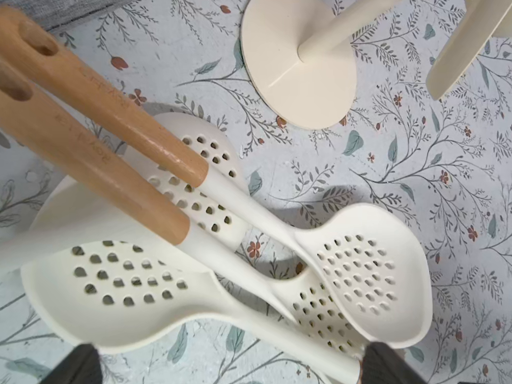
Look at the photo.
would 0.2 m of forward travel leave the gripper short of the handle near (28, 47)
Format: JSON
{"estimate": false}

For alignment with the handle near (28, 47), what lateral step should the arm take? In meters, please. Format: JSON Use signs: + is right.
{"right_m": -0.087}

